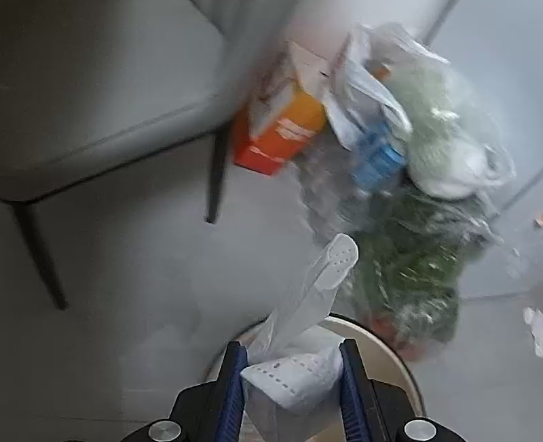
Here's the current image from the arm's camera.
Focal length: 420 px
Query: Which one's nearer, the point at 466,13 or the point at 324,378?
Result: The point at 324,378.
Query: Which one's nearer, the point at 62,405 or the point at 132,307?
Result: The point at 62,405.
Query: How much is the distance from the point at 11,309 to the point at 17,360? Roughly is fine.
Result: Roughly 4in.
